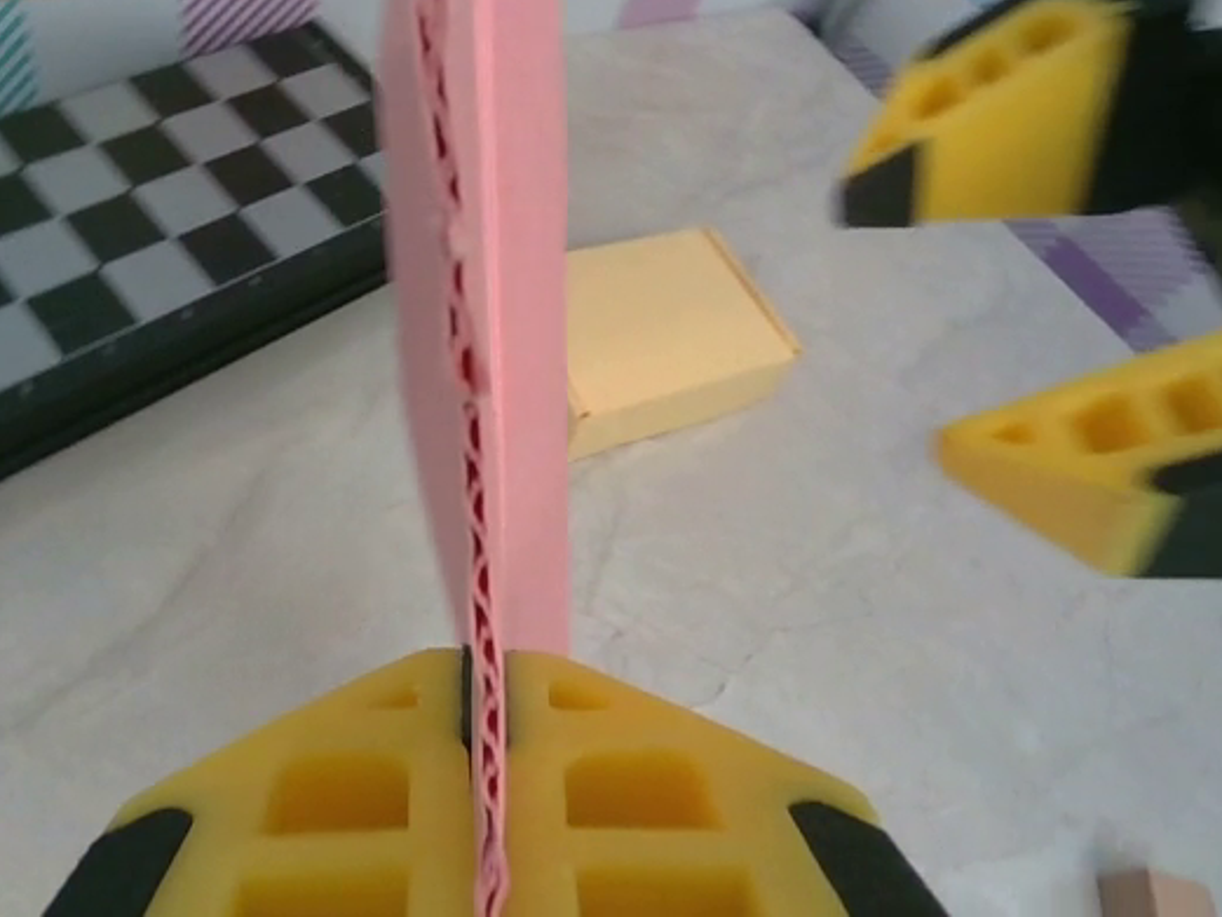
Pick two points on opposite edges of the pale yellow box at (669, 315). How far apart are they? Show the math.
Real size ≈ 11.3 cm
Edge pixels: (655, 238), (689, 425)
Size in pixels = √((689 − 655)² + (425 − 238)²) = 190 px
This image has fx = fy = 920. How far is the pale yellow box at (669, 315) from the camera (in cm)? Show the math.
Distance = focal length × real size ÷ size in pixels = 920 × 11.3 ÷ 190 = 54.7 cm
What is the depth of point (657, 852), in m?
0.057
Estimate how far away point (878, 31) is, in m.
0.846
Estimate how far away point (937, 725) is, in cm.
44.7
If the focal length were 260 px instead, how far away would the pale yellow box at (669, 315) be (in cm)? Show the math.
Distance = focal length × real size ÷ size in pixels = 260 × 11.3 ÷ 190 = 15.5 cm
